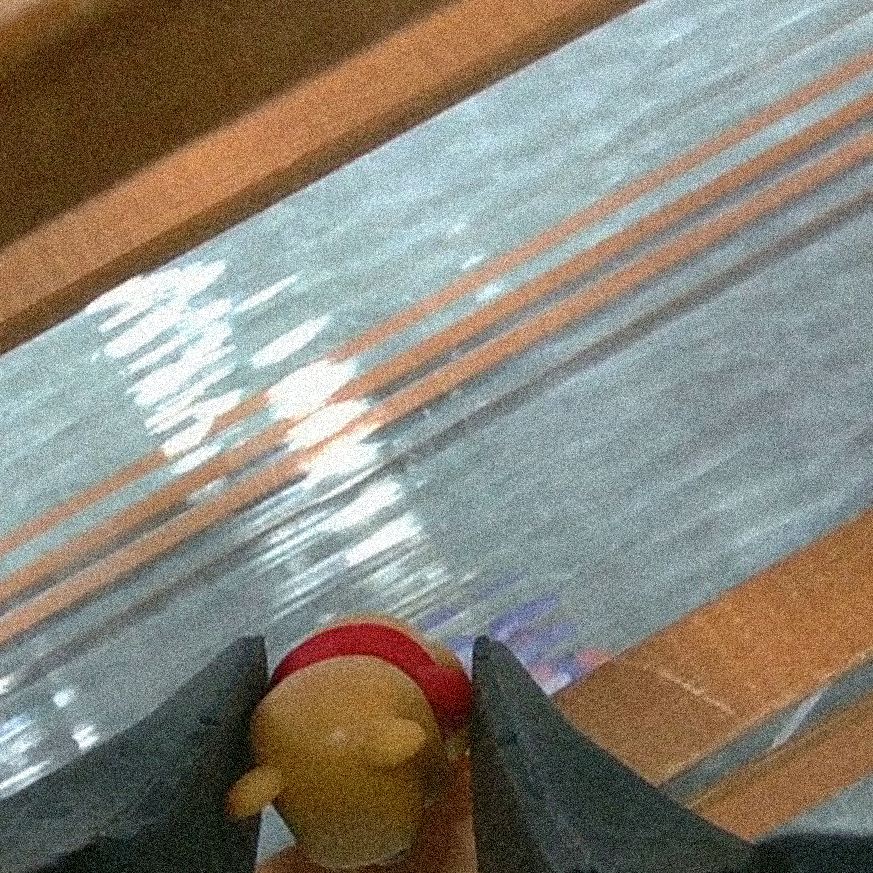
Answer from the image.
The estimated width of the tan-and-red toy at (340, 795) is 2.7 centimeters.
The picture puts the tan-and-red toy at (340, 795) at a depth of 12.1 centimeters.
